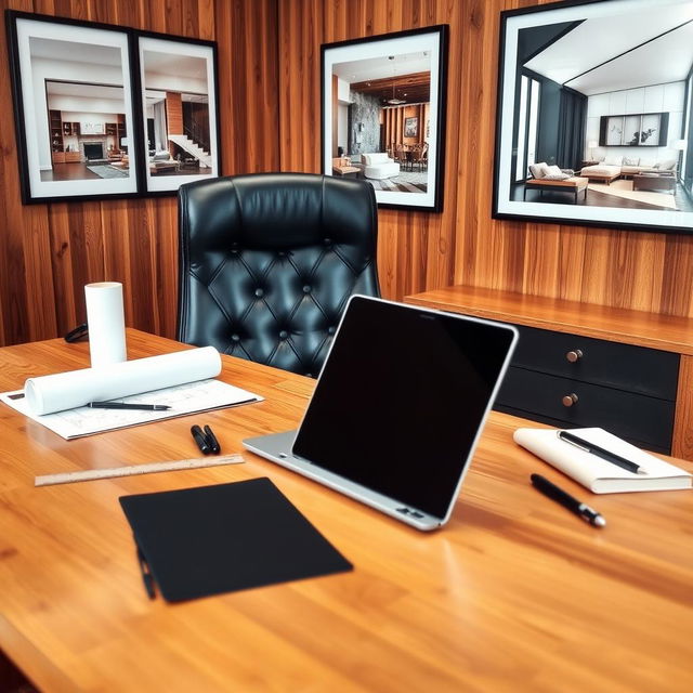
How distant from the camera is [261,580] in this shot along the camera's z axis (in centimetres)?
87

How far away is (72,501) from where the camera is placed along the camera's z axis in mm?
1081

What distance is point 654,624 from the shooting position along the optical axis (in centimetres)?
80

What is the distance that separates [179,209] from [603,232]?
1.69 meters

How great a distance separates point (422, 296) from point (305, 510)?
6.99ft

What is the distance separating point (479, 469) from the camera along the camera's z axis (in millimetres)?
1211

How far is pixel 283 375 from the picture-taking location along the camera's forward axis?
1.75m

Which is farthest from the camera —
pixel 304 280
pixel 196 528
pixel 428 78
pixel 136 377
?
pixel 428 78

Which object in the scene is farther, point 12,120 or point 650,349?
point 12,120

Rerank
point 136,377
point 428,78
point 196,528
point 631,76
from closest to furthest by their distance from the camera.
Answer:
point 196,528
point 136,377
point 631,76
point 428,78

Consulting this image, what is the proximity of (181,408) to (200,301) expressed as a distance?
70 cm

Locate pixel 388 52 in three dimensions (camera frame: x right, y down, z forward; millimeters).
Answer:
(194, -1371, 3533)

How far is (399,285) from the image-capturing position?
3.72m

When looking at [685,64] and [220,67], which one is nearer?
[685,64]

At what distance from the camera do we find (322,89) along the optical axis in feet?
12.7

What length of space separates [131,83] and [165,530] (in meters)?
2.90

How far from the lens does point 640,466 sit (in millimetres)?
1186

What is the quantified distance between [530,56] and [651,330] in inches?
48.7

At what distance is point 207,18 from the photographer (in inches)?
146

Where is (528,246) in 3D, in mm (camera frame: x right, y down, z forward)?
(769, -422, 3191)

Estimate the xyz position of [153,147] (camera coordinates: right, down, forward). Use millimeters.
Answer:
(-908, -933, 3557)

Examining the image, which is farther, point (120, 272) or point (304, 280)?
point (120, 272)

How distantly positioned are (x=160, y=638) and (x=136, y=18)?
10.7ft
